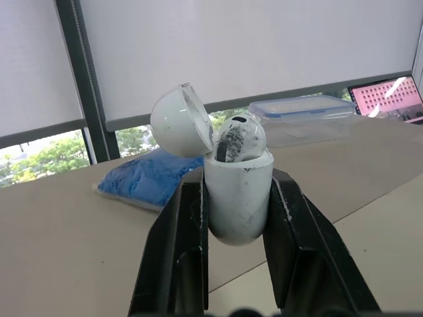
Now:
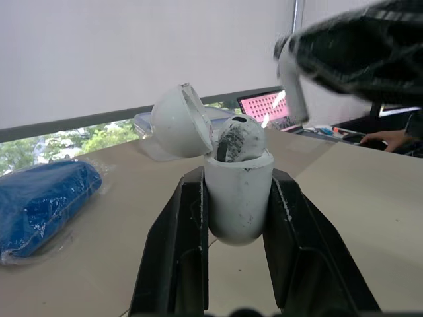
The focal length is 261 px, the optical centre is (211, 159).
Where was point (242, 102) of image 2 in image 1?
[354, 91]
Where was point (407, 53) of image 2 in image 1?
moved
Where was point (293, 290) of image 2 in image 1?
on the gripper
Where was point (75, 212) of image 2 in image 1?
hidden
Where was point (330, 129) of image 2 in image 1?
out of view
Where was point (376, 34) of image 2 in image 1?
moved
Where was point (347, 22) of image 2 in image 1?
moved
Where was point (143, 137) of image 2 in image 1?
hidden
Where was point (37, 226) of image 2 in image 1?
hidden
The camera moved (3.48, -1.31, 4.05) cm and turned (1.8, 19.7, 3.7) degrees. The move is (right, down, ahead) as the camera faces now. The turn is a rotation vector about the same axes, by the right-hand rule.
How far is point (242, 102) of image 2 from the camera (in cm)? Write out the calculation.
Same point in image 1: (354, 91)
Lens distortion: small
Corrected for the turn = (354, 91) rotated by (-1.8, -19.7, -3.7) degrees = (248, 101)
Disparity in x = 248 - 242 = 6 px, too small to triangulate
Estimated depth: about 98.4 cm
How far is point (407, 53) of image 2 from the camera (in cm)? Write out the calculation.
Same point in image 1: it moved, so can't triangulate
Estimated depth: about 7.0 cm
